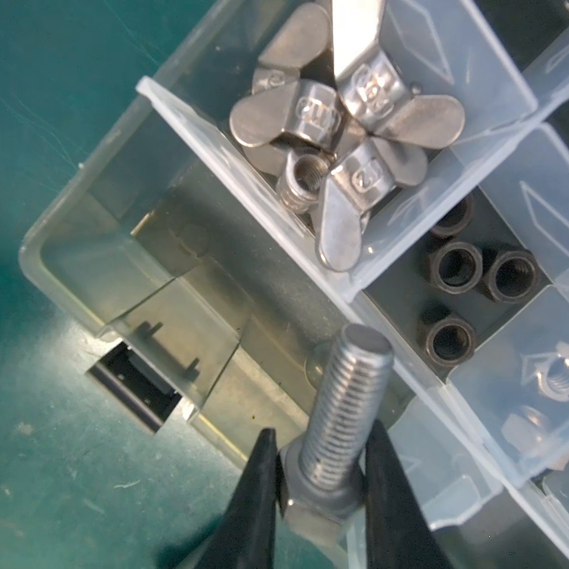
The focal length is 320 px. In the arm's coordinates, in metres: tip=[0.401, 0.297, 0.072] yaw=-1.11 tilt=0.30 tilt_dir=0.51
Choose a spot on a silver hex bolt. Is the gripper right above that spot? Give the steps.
Silver hex bolt: pixel (343, 419)
Going straight down, the gripper lands at: (305, 456)
Error right in the image ≈ 0.009 m
Error up in the image ≈ 0.021 m
Image right, in the arm's axes = (cos(yaw), sin(yaw)) = (cos(-1.11), sin(-1.11)) = (0.445, -0.896)
Image up, in the arm's axes = (-sin(yaw), cos(yaw)) = (0.896, 0.445)
Move = error right × image right + error up × image up = 0.009 × (0.445, -0.896) + 0.021 × (0.896, 0.445) = (0.023, 0.001) m
New position = tip + move = (0.401, 0.297) + (0.023, 0.001) = (0.424, 0.298) m
Length of the move = √(0.023² + 0.001²) = 0.023 m
Lined up (within 0.02 m)? 0.023 ≥ 0.02, so no
